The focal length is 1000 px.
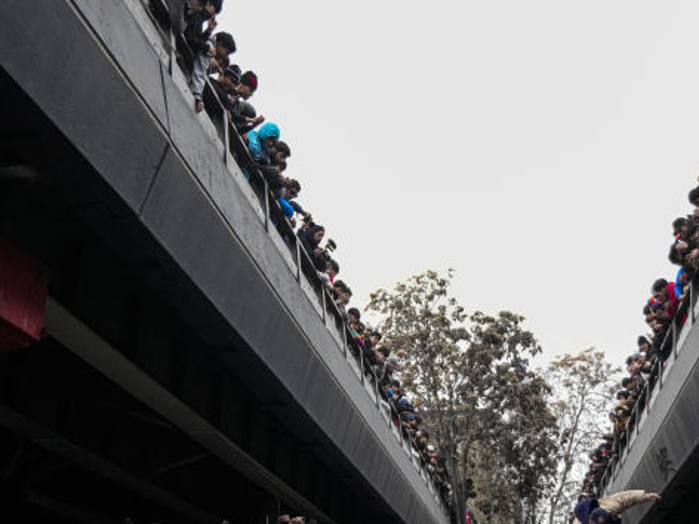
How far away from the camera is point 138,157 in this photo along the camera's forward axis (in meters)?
8.85

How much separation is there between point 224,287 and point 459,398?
30.4 metres

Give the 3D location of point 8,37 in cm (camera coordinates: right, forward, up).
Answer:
(-215, 675, 143)

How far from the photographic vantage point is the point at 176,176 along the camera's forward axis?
9688mm

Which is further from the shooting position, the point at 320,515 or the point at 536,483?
the point at 536,483

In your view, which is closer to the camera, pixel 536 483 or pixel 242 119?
pixel 242 119

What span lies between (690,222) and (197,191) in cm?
808

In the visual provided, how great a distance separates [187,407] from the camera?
1367cm

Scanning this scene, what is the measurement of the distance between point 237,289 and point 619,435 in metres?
19.2

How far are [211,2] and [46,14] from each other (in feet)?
17.0

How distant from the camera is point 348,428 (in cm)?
1872

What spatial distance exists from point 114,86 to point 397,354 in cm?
3317

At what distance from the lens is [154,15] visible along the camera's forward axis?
33.8ft

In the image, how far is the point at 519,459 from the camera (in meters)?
42.5

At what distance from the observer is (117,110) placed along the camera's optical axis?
8.33 meters

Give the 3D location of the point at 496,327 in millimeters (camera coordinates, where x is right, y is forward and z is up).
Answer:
(6028, 40612, -2707)

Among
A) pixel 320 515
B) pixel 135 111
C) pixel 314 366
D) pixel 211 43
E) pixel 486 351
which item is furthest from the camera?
pixel 486 351

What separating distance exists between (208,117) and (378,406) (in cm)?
1158

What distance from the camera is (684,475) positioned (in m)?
19.5

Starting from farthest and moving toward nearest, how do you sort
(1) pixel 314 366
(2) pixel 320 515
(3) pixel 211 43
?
(2) pixel 320 515, (1) pixel 314 366, (3) pixel 211 43

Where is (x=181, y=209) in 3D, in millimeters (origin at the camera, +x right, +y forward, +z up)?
(-1595, 9951, 501)

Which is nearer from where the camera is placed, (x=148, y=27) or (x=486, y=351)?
(x=148, y=27)

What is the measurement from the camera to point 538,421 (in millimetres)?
41978
